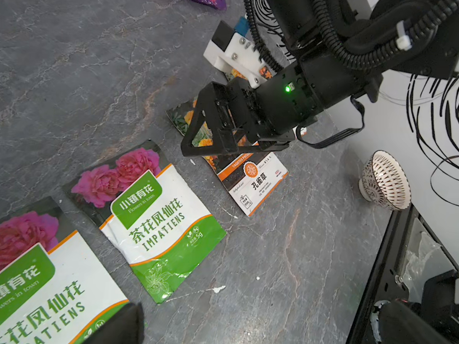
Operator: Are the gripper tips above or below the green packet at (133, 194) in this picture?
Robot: Below.
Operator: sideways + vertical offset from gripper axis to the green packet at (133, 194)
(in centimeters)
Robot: left: 13.9 and down: 6.7
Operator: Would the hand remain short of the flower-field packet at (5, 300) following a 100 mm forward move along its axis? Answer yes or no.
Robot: No.
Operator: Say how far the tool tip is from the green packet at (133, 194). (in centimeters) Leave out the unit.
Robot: 23.4
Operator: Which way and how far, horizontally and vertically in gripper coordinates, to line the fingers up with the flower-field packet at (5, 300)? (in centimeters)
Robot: left: 19.8 and down: 9.1
